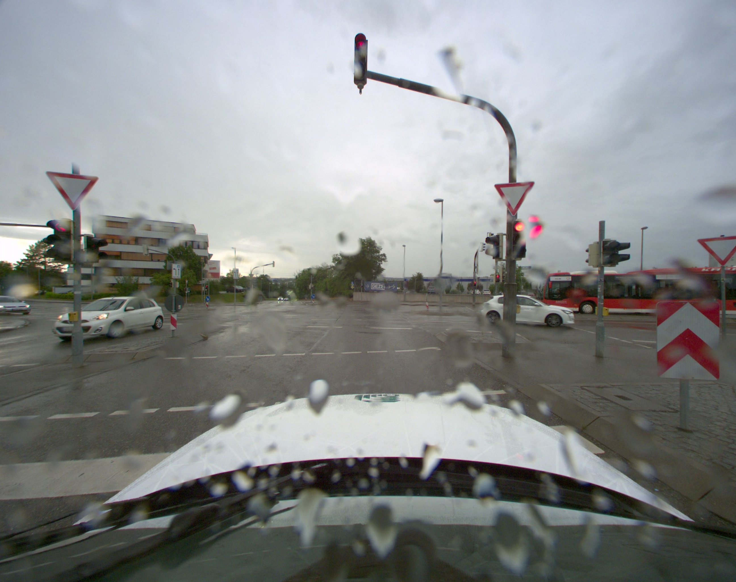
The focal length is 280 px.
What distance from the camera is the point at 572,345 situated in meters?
8.01

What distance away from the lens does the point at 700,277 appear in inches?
750

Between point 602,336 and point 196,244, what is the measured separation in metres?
72.7

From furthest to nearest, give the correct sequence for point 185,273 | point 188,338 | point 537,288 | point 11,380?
point 185,273 → point 537,288 → point 188,338 → point 11,380

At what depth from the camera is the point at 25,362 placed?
6603 millimetres

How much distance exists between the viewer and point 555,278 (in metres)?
19.8

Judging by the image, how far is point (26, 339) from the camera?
33.8ft

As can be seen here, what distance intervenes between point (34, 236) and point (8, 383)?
276 cm

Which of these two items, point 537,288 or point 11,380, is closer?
point 11,380

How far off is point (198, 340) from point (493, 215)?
31.4ft

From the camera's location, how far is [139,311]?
37.7 ft

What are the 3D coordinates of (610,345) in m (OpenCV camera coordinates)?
(2.54, 0.60, 2.95)

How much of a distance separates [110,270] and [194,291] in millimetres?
15996

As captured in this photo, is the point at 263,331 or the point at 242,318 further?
the point at 242,318

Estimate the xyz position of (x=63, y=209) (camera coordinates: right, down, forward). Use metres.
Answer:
(-6.36, -1.61, 5.65)

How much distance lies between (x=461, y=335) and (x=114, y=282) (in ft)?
233

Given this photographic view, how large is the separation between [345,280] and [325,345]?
5007 cm

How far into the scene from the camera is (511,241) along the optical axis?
615 cm

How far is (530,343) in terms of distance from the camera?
298 inches

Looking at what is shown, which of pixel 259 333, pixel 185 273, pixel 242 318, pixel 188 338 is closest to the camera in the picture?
pixel 188 338

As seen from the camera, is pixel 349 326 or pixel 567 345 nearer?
pixel 567 345

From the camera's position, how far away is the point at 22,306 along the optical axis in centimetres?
2149

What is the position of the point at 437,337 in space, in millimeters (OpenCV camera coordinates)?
(2035, 1507, 8732)
